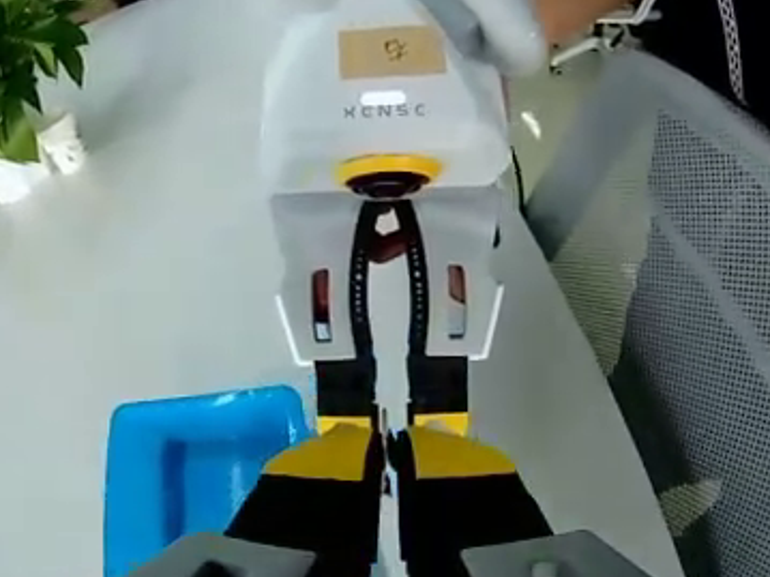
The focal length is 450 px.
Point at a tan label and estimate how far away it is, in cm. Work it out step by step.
Pixel: (393, 54)
Edge pixels: (340, 55), (441, 49)
Size in the image = sqrt((441 - 340)^2 + (55 - 49)^2) = 101 px
Actual size: about 2.4 cm
Distance = focal length * actual size / size in the image = 450 * 2.4 / 101 = 10.7 cm
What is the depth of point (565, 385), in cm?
25.8
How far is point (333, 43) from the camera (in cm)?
10.5
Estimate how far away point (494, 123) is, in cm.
10.7
